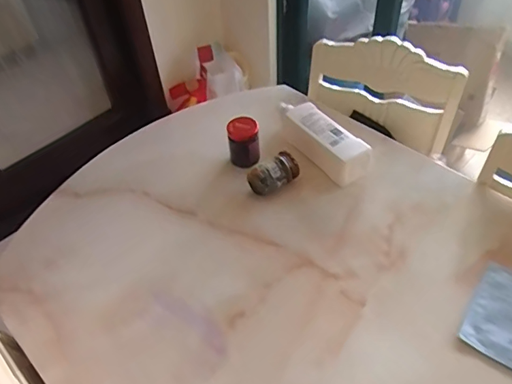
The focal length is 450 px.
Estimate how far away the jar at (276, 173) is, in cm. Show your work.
Opposite edges: (250, 187), (296, 161)
True size ≈ 11.1 cm
Size in pixels = sqrt((296 - 250)^2 + (187 - 161)^2) = 53 px
Distance from the camera = focal length * true size / size in pixels = 450 * 11.1 / 53 = 94.2 cm
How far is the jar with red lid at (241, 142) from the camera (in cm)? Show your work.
Opposite edges: (242, 116), (244, 168)
True size ≈ 11.3 cm
Size in pixels = sqrt((244 - 242)^2 + (168 - 116)^2) = 52 px
Distance from the camera = focal length * true size / size in pixels = 450 * 11.3 / 52 = 97.8 cm
